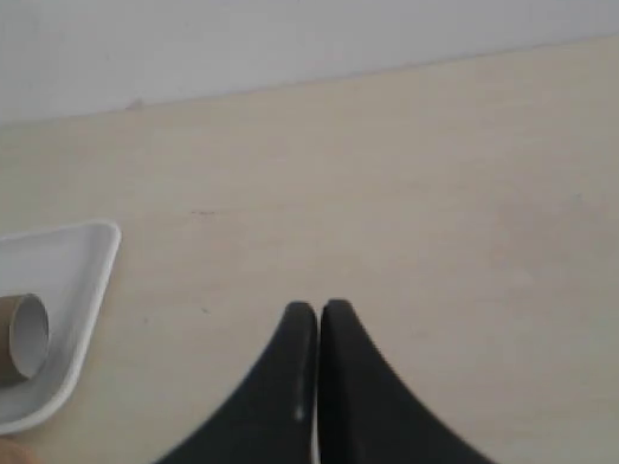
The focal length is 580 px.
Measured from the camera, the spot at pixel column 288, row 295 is 39 cm away.
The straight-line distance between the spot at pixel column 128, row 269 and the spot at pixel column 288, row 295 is 13 cm.
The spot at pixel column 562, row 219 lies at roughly 40 cm from the camera.
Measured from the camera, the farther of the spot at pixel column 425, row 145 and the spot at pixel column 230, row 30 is the spot at pixel column 230, row 30.
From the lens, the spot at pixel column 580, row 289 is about 35 cm away.
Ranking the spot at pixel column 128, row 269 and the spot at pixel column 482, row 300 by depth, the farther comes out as the spot at pixel column 128, row 269.
